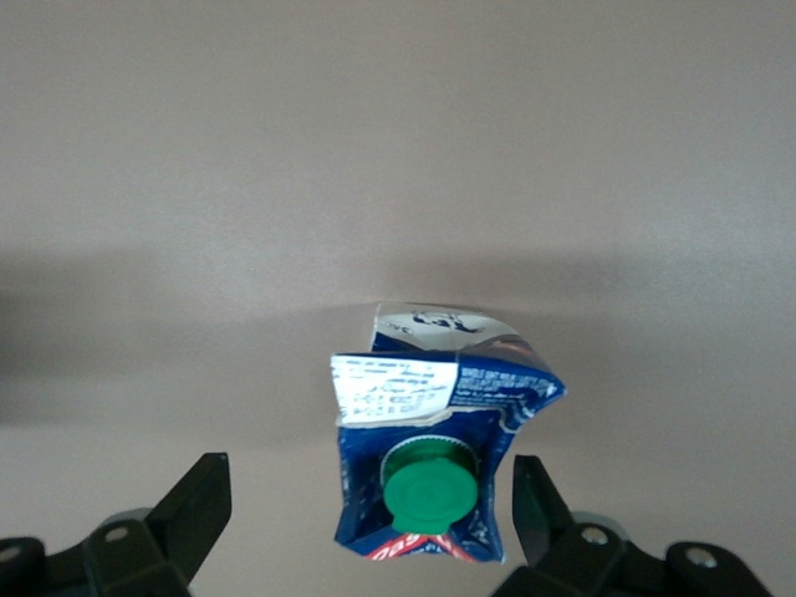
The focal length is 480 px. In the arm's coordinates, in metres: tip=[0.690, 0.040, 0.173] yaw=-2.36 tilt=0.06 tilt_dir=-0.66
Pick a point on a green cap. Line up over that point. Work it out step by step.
Green cap: pixel (429, 469)
Spot straight below the gripper: (371, 486)
Offset right in the image ≈ 0.020 m
Offset up in the image ≈ 0.013 m
Image right, in the arm's axes = (cos(yaw), sin(yaw)) = (cos(-2.36), sin(-2.36)) = (-0.710, -0.704)
Image up, in the arm's axes = (-sin(yaw), cos(yaw)) = (0.704, -0.710)
Move = offset right * image right + offset up * image up = 0.020 * (-0.710, -0.704) + 0.013 * (0.704, -0.710) = (-0.005, -0.023) m
Goal = tip + move = (0.690, 0.040) + (-0.005, -0.023) = (0.685, 0.017) m
Length of the move = sqrt((-0.005)^2 + (-0.023)^2) = 0.024 m
Lined up to begin with (within 0.02 m)? 0.024 >= 0.02, so no
